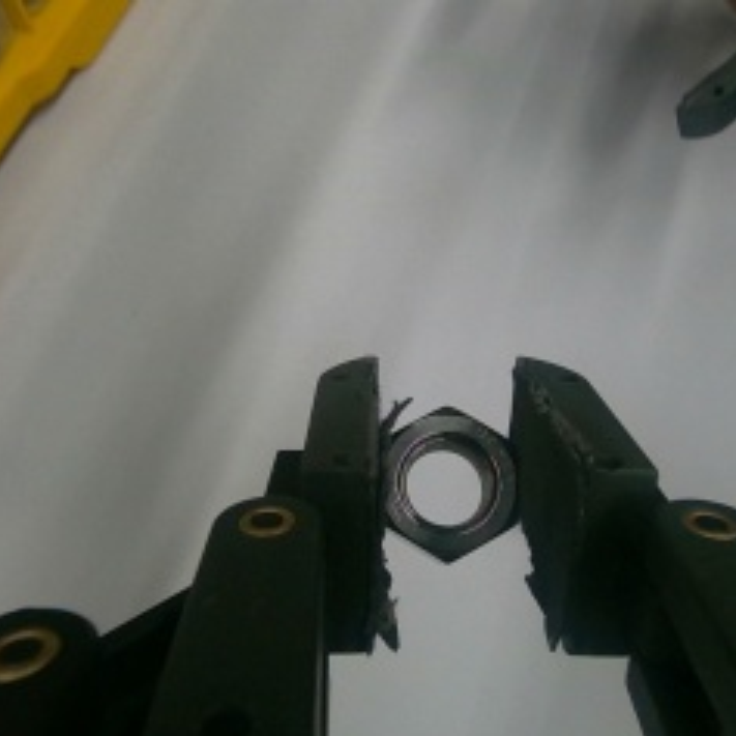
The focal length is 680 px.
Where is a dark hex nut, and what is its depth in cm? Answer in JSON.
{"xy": [445, 430], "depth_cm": 8.8}
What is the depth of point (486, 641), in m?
0.214
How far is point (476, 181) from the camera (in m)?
0.278
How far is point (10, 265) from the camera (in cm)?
25.4
